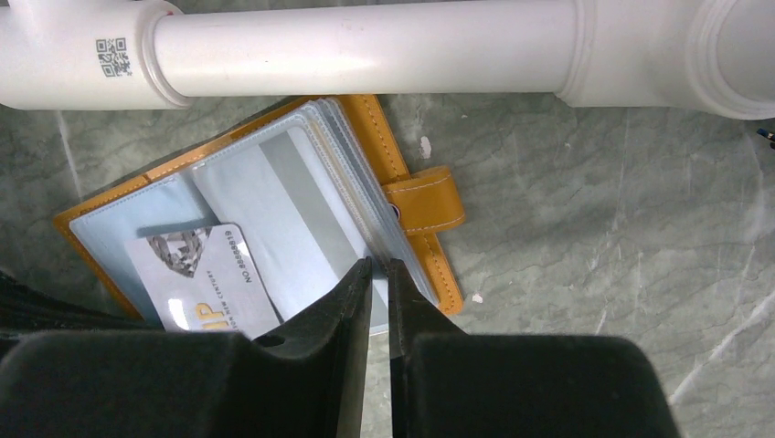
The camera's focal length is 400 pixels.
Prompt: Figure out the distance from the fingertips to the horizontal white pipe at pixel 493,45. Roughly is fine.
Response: About 8 centimeters.

